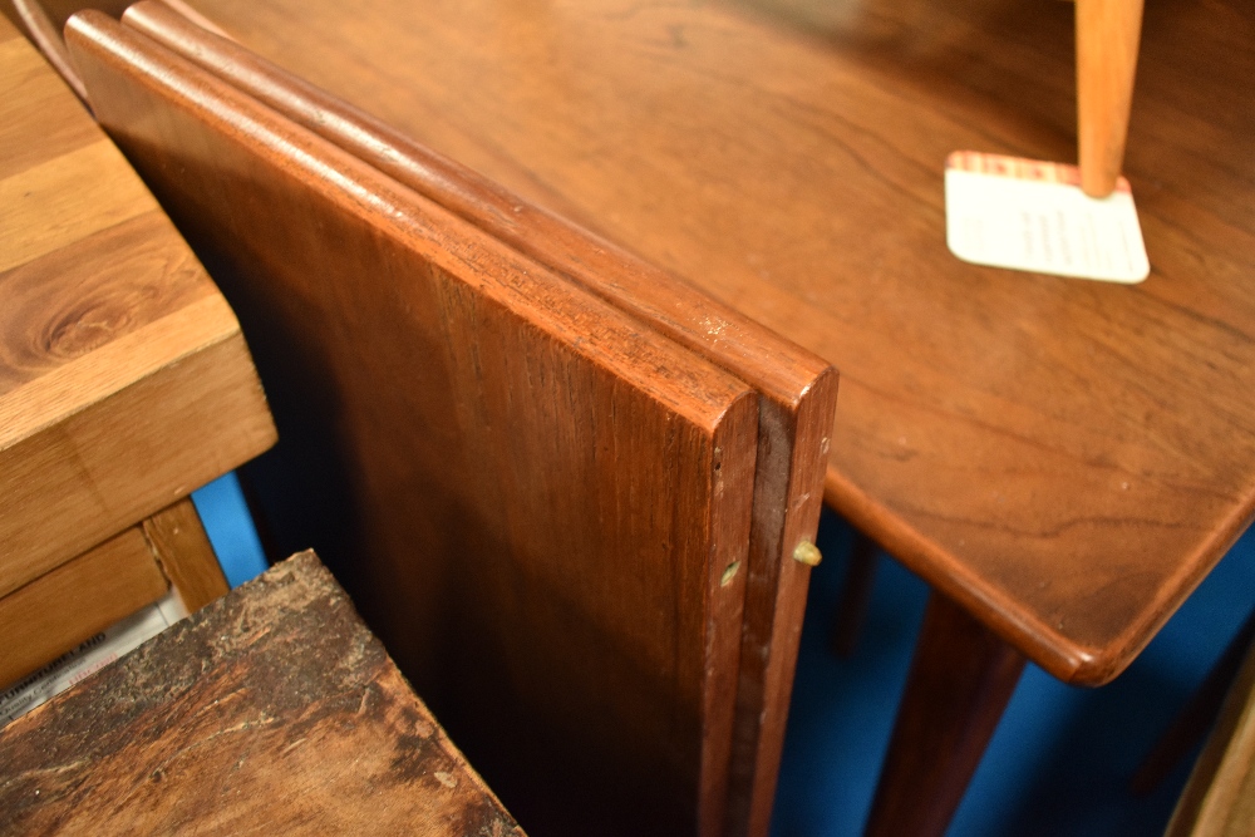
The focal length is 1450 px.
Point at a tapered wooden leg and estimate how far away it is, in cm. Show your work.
Pixel: (855, 596)
Opposite edges: (841, 655), (867, 537)
Size in the image = √((867 - 841)² + (655 - 537)²) = 121 px
True size ≈ 9.0 cm
Depth = focal length · true size / size in the image = 1450 · 9.0 / 121 = 107.9 cm
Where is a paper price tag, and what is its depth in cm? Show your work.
Pixel: (1041, 218)
Opposite edges: (945, 191), (1143, 251)
Size in the image = √((1143 - 945)² + (251 - 191)²) = 207 px
True size ≈ 10.0 cm
Depth = focal length · true size / size in the image = 1450 · 10.0 / 207 = 70.0 cm
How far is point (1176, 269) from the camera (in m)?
0.679
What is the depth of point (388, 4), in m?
0.868
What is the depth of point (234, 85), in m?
0.605
